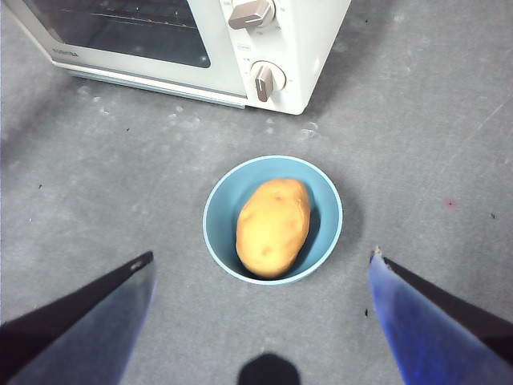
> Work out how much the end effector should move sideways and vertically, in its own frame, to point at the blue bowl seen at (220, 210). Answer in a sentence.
The sideways and vertical offset from the gripper's axis to the blue bowl seen at (220, 210) is 4.0 cm to the left and 6.6 cm down.
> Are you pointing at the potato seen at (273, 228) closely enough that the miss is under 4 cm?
no
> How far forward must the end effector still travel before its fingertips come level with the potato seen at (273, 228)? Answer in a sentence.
The remaining forward travel before the fingers are even with the potato seen at (273, 228) is 15.3 cm.
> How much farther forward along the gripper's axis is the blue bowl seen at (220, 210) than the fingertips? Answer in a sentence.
Projected onto the approach axis, the distance from the fingertips to the blue bowl seen at (220, 210) comes to 19.2 cm.
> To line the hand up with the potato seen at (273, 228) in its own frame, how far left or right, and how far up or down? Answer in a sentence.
Aligning the claw with the potato seen at (273, 228) in the gripper frame takes 0.9 cm to the right and 6.5 cm down.
